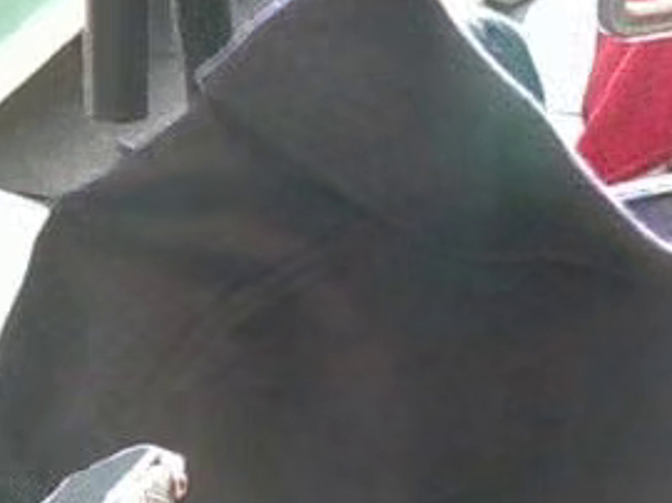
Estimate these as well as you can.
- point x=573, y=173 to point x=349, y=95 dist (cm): 3.8
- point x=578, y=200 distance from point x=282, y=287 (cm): 5.4
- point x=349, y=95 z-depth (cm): 16.4
